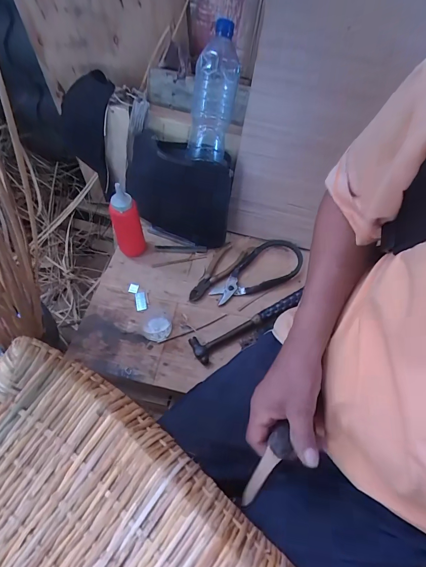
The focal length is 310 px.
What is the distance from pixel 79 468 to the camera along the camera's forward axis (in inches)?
13.87

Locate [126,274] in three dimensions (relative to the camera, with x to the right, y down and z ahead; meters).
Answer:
(-0.180, -0.019, 0.648)

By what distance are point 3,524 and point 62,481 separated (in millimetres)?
82

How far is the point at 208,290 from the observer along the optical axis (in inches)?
25.11

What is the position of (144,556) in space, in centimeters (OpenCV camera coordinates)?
(-6.9, 27.7, 31.6)

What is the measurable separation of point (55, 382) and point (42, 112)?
1.063m

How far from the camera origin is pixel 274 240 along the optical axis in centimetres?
70.5

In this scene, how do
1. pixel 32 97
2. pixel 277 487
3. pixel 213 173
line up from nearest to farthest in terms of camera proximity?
pixel 277 487 → pixel 213 173 → pixel 32 97

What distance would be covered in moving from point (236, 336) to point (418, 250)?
37.3 cm

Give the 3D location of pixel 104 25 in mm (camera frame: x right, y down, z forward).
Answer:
(-241, -576, 695)

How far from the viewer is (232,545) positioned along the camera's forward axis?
304 millimetres

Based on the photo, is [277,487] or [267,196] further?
[267,196]

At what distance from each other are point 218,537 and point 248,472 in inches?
4.24

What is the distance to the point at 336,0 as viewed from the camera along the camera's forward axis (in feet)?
1.333

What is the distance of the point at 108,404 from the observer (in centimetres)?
37.7

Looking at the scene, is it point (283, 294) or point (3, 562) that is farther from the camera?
point (283, 294)

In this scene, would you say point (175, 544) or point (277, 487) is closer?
point (175, 544)

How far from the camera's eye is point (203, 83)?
1.793 feet

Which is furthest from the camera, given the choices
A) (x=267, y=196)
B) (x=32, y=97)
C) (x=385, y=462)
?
(x=32, y=97)

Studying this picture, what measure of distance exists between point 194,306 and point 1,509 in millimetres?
395

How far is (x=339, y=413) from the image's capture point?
0.336m

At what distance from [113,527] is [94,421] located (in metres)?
0.109

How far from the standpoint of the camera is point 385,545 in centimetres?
34.1
